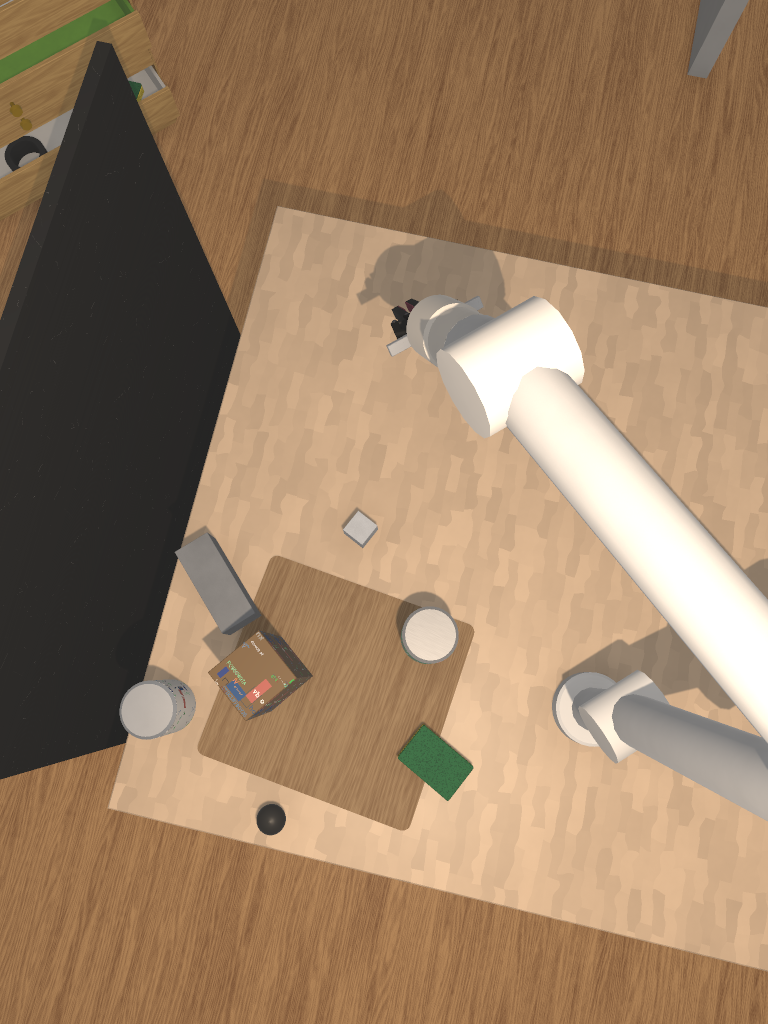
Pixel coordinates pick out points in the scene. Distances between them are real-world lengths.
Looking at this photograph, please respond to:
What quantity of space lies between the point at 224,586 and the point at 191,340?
65.7 cm

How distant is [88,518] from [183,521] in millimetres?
508

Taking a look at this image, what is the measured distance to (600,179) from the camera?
2.172m

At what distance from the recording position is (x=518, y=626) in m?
1.136

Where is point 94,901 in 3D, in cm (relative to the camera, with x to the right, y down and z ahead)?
(-67.0, 90.1, 182.0)

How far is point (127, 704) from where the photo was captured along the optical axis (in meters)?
1.010

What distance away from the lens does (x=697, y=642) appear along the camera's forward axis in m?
0.502

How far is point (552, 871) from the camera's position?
3.518 feet

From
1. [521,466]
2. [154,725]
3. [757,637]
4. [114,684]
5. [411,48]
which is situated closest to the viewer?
[757,637]

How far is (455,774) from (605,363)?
0.651 metres

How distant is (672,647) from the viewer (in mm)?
1129

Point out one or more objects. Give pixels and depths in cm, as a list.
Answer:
- can [429,635]: 102.3 cm
- ball [271,819]: 105.0 cm

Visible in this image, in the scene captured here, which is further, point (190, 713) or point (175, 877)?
point (175, 877)

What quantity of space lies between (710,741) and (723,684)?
202mm

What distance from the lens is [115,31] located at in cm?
178.6

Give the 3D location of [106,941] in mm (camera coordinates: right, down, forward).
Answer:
(-636, 984, 1804)

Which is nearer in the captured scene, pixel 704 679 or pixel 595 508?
pixel 595 508

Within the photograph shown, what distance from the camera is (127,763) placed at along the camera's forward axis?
1.102 metres
